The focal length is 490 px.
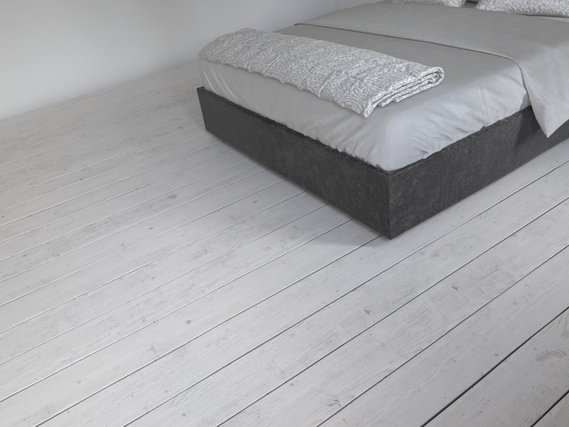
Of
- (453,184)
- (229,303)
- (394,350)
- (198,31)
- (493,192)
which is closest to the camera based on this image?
(394,350)

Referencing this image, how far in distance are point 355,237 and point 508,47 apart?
3.41ft

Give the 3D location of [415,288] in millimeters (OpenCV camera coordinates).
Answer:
(461, 268, 1730)

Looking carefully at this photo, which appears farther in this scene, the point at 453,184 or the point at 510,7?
the point at 510,7

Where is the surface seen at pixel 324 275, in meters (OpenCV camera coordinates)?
(0.15, 0.24, 1.85)

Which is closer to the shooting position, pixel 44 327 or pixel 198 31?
pixel 44 327

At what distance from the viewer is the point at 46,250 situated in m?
2.25

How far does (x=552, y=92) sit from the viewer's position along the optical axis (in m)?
2.02

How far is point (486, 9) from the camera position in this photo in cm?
263

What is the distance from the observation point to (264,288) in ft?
6.01

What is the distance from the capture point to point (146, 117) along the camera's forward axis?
3.60 metres

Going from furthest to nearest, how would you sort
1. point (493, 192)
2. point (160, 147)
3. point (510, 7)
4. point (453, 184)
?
point (160, 147)
point (510, 7)
point (493, 192)
point (453, 184)

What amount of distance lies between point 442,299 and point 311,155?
85cm

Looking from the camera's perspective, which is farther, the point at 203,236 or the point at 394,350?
the point at 203,236

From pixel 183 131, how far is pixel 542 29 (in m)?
2.13

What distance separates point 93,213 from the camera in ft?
8.19

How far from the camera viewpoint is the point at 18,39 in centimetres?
393

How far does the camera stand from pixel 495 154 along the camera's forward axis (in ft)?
6.86

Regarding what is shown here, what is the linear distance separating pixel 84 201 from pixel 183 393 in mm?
1498

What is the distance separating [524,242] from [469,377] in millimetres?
700

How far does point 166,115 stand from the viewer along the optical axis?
3.57 metres

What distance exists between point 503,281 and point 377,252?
0.46 meters

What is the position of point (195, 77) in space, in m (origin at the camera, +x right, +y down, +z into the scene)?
(-0.77, -1.17, 4.30)
